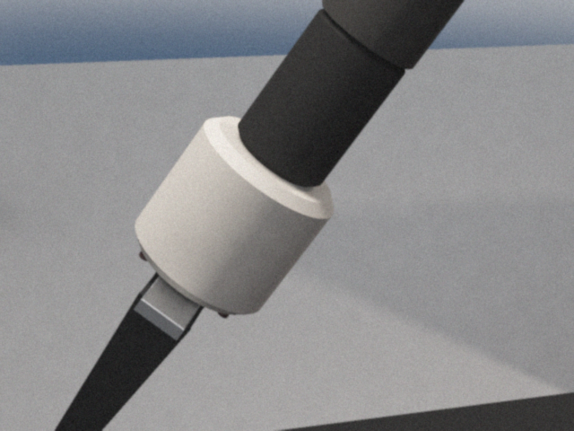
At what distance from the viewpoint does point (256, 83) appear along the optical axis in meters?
4.691

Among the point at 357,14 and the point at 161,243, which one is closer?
the point at 357,14

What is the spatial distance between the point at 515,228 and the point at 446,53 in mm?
1971

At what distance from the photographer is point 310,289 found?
2983mm

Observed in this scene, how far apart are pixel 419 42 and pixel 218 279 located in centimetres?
11.8

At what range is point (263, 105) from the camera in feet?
1.570

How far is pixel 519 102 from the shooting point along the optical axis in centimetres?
457.9

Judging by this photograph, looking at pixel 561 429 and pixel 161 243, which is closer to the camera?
pixel 161 243

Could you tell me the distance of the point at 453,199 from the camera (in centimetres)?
359.7

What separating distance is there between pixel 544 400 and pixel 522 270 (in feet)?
7.143

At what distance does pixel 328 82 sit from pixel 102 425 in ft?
0.571

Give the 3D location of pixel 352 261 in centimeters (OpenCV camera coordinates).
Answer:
(16.5, 11.6, 314.9)

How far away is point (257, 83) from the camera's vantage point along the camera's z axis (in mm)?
4680

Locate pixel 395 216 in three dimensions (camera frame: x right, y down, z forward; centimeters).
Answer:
(29.7, 0.4, 345.3)

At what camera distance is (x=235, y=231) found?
474 mm

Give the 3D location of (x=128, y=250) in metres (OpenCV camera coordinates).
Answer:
(-0.399, 0.087, 3.163)

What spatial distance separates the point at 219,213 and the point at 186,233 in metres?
0.016

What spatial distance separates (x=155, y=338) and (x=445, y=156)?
138.68 inches

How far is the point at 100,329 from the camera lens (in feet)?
8.997

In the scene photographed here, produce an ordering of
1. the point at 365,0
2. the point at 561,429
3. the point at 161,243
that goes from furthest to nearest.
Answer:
the point at 561,429 → the point at 161,243 → the point at 365,0

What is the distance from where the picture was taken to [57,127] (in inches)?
160.70

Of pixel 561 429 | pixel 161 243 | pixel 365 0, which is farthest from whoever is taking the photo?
pixel 561 429
